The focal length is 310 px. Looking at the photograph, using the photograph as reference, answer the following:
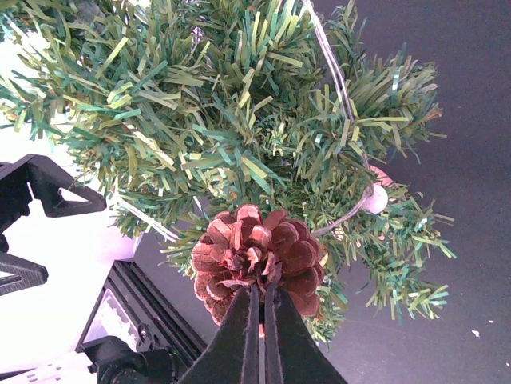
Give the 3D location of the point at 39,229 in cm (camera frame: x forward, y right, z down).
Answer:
(61.8, -42.5, 7.4)

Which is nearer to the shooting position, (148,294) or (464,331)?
(464,331)

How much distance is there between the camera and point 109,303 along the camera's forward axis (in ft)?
2.332

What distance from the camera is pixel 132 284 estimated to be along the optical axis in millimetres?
677

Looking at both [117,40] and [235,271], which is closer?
[235,271]

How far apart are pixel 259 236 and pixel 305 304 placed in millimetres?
25

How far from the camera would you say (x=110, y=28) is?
0.120 metres

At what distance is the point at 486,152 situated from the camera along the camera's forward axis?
333 mm

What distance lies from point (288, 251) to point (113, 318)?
0.715 meters

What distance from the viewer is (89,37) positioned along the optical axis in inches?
4.60

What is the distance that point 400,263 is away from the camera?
0.591 feet

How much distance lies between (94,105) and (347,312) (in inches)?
14.41

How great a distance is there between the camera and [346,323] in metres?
0.377

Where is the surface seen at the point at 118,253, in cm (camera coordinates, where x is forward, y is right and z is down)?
(75.6, -32.5, 14.8)

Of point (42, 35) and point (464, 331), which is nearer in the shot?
point (42, 35)

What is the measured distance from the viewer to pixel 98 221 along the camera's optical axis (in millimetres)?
694

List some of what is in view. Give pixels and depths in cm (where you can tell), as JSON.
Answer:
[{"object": "small white ball", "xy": [375, 198], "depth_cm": 15.3}, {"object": "thin pale wire", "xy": [334, 72]}, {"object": "brown pine cone", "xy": [256, 260], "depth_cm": 9.4}]
